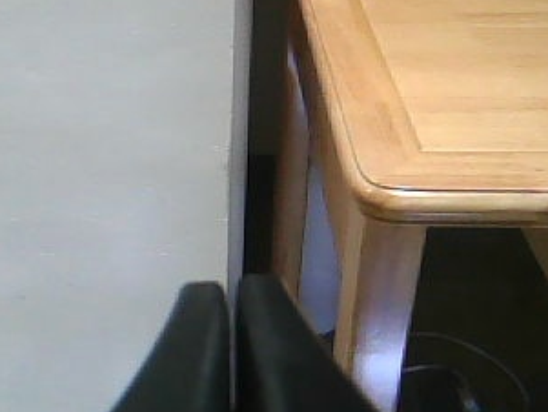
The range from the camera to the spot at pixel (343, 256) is 57.7 cm.
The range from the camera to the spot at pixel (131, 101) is 77.7 cm.
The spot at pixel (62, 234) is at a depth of 85.5 cm.
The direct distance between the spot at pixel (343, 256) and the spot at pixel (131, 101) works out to 28.8 cm.
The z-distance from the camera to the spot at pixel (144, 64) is 75.7 cm.
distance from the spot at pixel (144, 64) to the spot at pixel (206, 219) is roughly 17.5 cm
